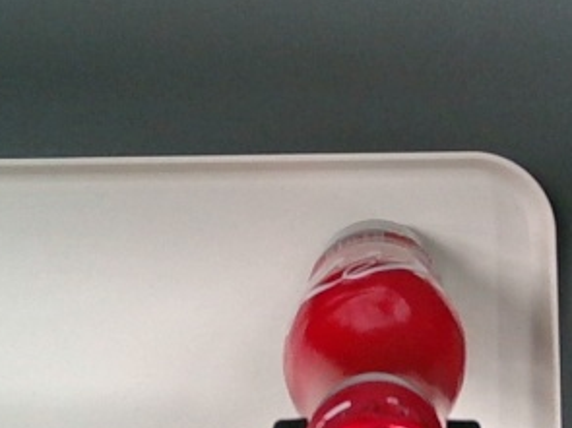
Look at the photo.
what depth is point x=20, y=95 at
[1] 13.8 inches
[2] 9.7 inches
1
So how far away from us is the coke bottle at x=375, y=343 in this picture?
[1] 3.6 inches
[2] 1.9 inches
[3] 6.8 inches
3
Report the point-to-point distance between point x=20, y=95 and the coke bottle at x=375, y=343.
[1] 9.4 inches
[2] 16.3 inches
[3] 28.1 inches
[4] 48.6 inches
1
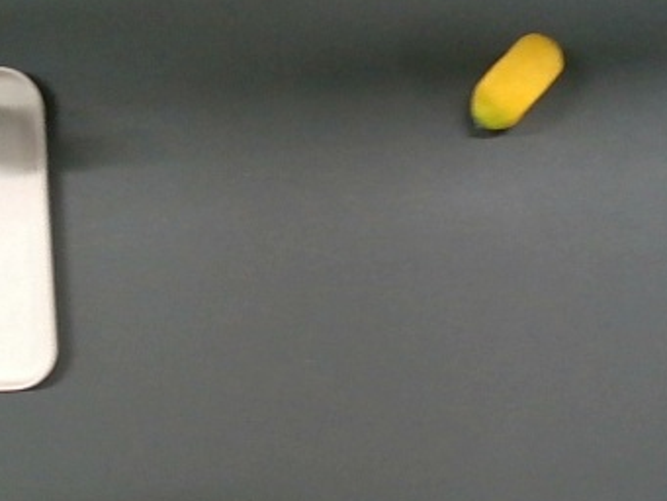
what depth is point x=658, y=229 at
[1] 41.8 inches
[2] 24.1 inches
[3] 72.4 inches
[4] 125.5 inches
2
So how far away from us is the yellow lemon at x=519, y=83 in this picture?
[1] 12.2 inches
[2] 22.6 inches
2
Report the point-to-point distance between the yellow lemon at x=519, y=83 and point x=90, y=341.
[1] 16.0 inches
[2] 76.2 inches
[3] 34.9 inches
1
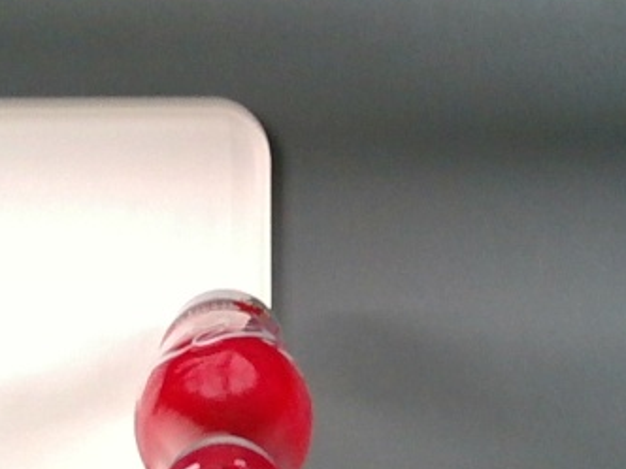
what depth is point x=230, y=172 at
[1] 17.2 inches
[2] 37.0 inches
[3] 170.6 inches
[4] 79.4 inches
1
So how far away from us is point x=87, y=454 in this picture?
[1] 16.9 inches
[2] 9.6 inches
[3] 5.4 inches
1
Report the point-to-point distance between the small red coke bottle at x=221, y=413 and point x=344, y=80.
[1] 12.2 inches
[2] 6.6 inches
1
